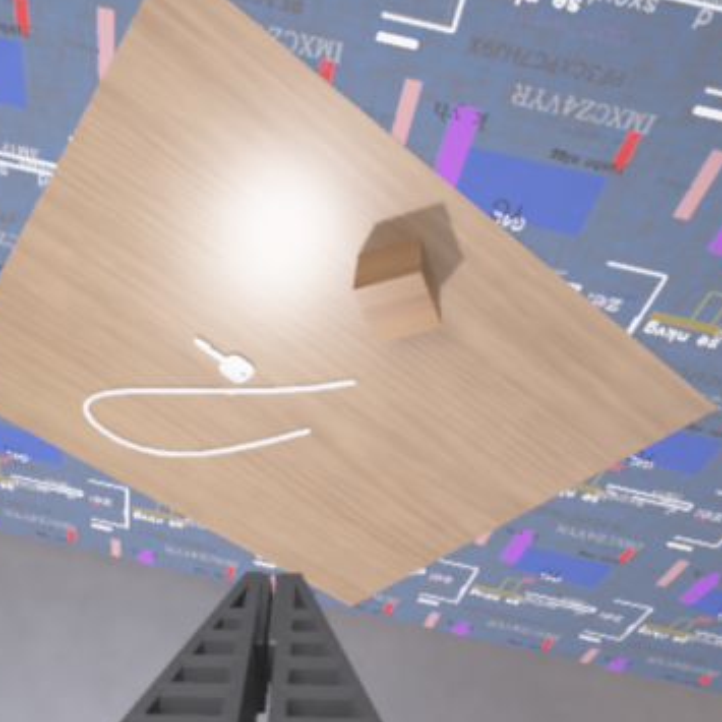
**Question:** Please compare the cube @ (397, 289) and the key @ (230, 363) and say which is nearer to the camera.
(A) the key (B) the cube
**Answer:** B

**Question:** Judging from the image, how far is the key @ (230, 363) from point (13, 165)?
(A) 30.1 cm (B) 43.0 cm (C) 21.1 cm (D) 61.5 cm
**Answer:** C

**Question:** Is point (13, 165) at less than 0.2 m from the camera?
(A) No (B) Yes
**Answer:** A

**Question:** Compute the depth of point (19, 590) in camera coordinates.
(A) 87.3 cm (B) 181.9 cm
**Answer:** A

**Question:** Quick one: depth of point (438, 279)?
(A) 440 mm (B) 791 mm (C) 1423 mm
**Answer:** A

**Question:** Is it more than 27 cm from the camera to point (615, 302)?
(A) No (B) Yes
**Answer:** B

